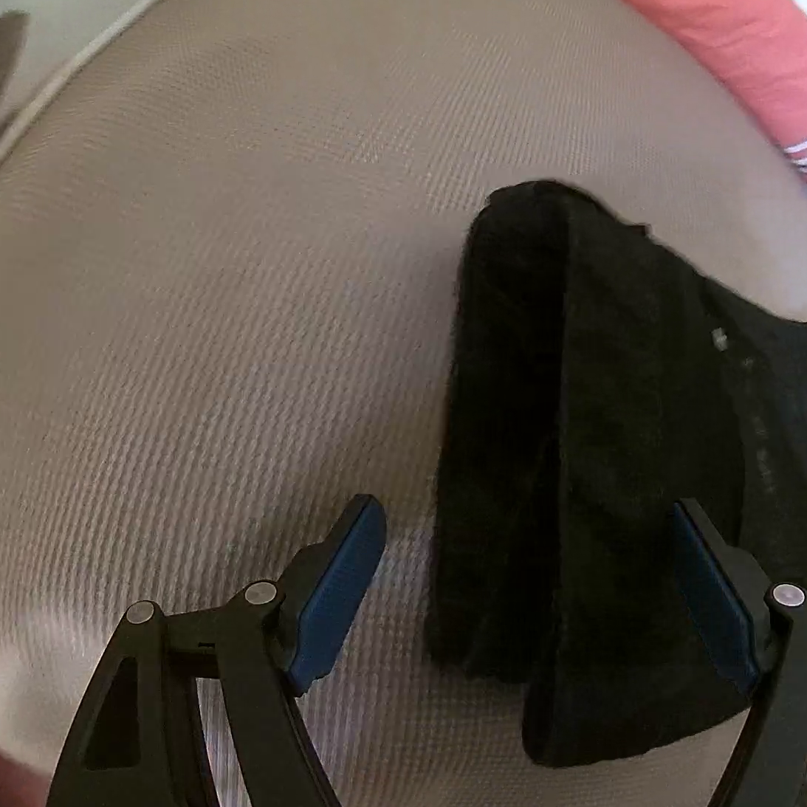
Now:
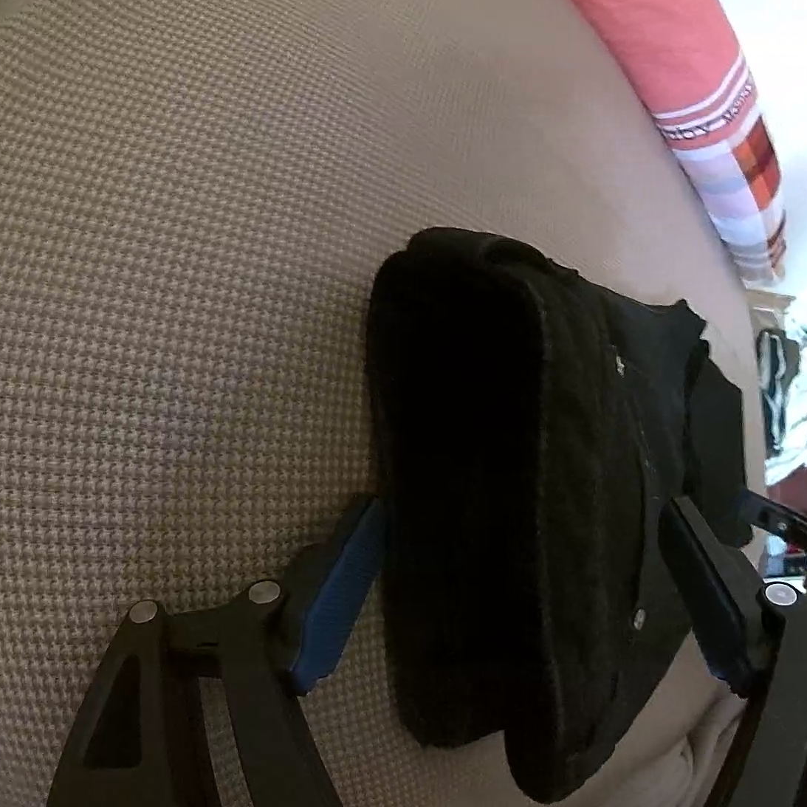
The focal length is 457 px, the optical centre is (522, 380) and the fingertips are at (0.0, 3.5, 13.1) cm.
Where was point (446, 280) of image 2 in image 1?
[516, 230]
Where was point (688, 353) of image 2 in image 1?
out of view
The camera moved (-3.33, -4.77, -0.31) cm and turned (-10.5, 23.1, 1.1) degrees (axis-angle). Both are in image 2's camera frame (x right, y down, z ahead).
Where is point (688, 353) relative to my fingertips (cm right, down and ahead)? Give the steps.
Match in image 1: out of view, so can't triangulate
Depth ≈ 34.3 cm
Right of the camera ≈ 13.1 cm
Down from the camera ≈ -2.1 cm
From the fingertips = (right, down, depth) - fingertips = (13.1, -2.1, 34.3) - (0.0, 3.5, 13.1) = (13.1, -5.6, 21.2) cm
Is that point where the fingertips would close? no
